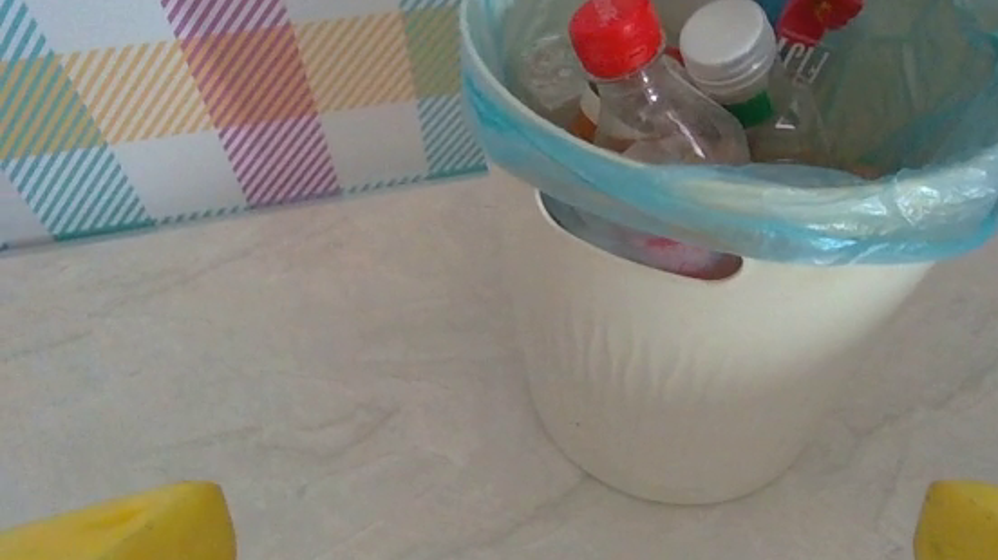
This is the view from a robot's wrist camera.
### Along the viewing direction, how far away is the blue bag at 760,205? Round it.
Around 24cm.

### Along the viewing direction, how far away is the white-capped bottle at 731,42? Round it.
Around 32cm.

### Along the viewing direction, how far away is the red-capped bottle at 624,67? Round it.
Around 25cm.

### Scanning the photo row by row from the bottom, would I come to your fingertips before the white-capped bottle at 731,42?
Yes.

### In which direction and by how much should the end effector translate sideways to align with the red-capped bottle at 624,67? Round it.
2cm right, approximately.

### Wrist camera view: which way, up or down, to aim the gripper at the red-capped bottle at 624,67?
The answer is up.

